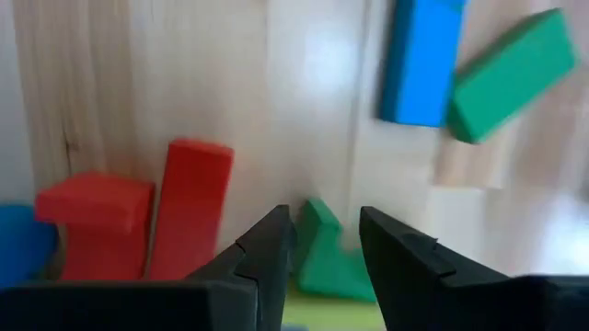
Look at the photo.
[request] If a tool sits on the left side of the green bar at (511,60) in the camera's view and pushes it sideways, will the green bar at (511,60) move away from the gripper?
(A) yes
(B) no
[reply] A
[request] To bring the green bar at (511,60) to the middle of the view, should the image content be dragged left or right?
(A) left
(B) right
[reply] A
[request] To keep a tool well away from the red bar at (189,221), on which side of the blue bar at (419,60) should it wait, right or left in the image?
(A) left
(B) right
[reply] B
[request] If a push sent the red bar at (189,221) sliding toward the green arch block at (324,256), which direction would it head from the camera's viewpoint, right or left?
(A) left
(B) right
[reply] B
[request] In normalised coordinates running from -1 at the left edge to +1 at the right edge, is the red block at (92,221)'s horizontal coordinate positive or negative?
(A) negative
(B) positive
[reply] A
